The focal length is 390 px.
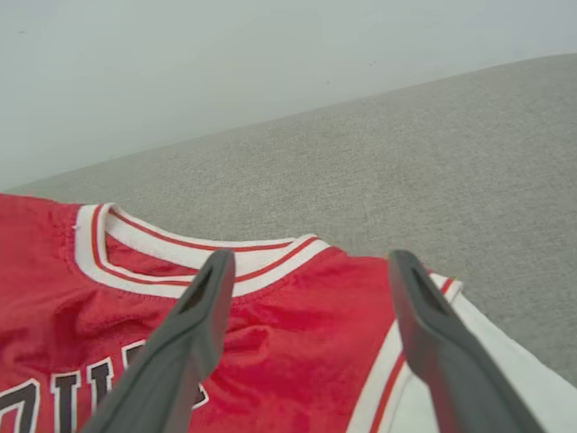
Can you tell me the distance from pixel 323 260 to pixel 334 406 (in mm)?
80

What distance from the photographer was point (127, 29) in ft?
1.881

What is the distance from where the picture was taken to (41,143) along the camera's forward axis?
68.6cm

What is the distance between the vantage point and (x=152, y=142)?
67.6cm

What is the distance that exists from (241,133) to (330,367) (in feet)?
1.096

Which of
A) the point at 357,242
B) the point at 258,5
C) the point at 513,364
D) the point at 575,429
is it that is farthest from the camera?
the point at 258,5

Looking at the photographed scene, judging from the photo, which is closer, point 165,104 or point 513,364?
point 513,364

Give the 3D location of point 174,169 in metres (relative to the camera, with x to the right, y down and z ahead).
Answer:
(-0.120, -0.049, 0.421)

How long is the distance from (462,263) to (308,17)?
457 mm

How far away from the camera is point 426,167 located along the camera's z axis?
0.303 m

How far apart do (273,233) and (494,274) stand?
0.150 m

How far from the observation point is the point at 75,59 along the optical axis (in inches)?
23.64

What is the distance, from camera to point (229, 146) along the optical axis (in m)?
0.438

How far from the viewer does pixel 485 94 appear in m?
0.378

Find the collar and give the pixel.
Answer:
(173,248)

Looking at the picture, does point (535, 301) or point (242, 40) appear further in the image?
point (242, 40)

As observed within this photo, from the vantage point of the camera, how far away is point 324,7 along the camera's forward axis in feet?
1.800

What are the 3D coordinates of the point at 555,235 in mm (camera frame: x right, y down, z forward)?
(161, 11, 225)
